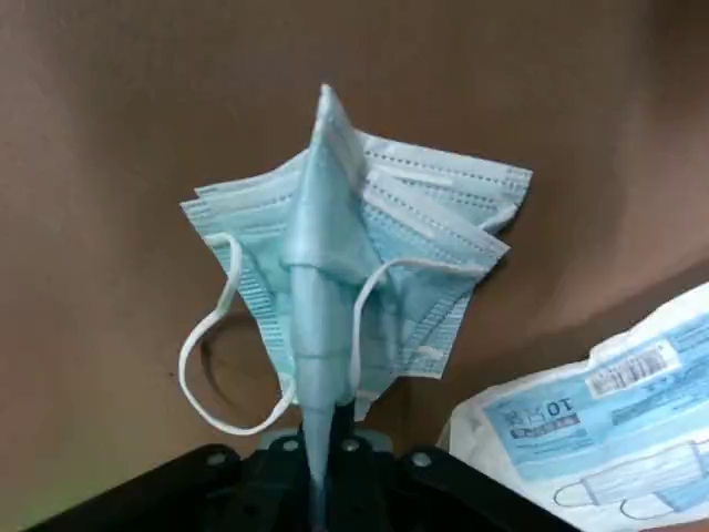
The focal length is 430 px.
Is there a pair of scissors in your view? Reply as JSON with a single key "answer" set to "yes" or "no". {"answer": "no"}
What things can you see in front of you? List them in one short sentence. I can see light blue face mask material with white ear loops, a white and blue printed package, my gripper, and a brown surface.
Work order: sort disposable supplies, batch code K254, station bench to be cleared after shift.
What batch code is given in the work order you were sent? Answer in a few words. K254
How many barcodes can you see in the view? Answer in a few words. One barcode
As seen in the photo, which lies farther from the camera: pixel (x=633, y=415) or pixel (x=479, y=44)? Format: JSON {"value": "pixel (x=633, y=415)"}
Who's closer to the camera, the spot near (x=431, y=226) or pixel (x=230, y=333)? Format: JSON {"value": "spot near (x=431, y=226)"}
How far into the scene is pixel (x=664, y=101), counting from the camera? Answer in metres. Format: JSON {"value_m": 0.131}
